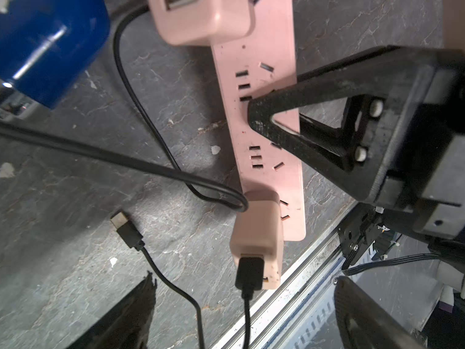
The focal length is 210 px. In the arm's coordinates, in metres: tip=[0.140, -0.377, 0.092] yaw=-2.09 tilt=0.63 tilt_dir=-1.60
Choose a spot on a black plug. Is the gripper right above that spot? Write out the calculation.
Black plug: pixel (251, 265)
Spot straight below the gripper: (236, 282)
Offset right in the image: about 0.010 m
Offset up in the image: about 0.003 m
Image right, in the arm's axes = (cos(yaw), sin(yaw)) = (cos(-2.09), sin(-2.09)) = (-0.496, -0.868)
Image up, in the arm's axes = (-sin(yaw), cos(yaw)) = (0.868, -0.496)
Move = offset right * image right + offset up * image up = 0.010 * (-0.496, -0.868) + 0.003 * (0.868, -0.496) = (-0.002, -0.010) m
Goal = tip + move = (0.140, -0.377) + (-0.002, -0.010) = (0.138, -0.387) m
Length of the move = sqrt((-0.002)^2 + (-0.010)^2) = 0.010 m
Lined up (within 0.02 m)? 0.010 < 0.02, so yes
